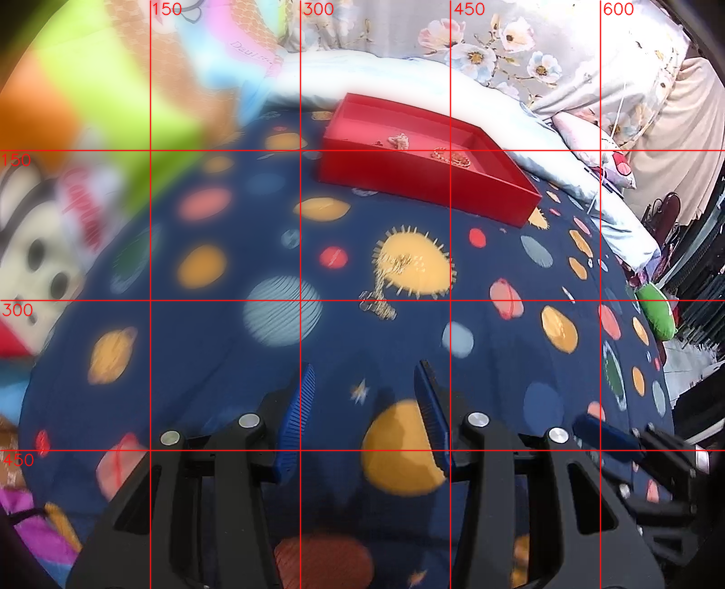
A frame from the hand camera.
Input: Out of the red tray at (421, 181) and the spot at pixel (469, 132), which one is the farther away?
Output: The spot at pixel (469, 132).
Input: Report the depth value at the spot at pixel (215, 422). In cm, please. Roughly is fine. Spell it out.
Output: Twelve centimetres.
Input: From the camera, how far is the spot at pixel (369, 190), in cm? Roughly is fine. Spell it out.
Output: Twenty-seven centimetres.
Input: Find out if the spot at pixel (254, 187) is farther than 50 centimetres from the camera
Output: No.
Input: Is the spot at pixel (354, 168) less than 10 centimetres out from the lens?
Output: No.
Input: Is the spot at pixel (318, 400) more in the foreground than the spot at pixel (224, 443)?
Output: No.
